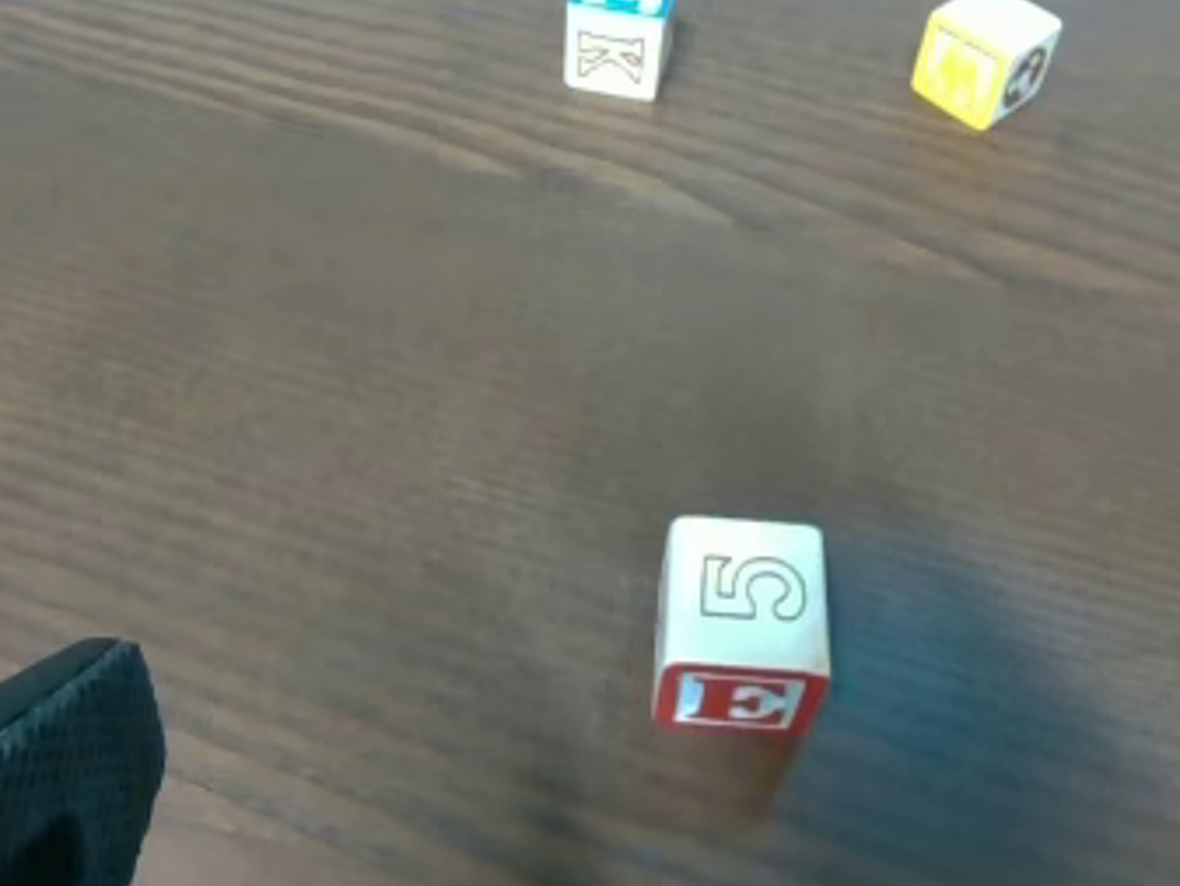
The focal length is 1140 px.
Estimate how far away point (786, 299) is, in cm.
30.0
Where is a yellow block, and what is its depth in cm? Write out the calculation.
Pixel: (961, 71)
Edges: (923, 50), (999, 101)
Apparent size = sqrt((999 - 923)**2 + (101 - 50)**2) = 92 px
Actual size ~ 2.8 cm
Depth = focal length * actual size / apparent size = 1140 * 2.8 / 92 = 34.7 cm
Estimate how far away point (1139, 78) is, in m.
0.386
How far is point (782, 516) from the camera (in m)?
0.256
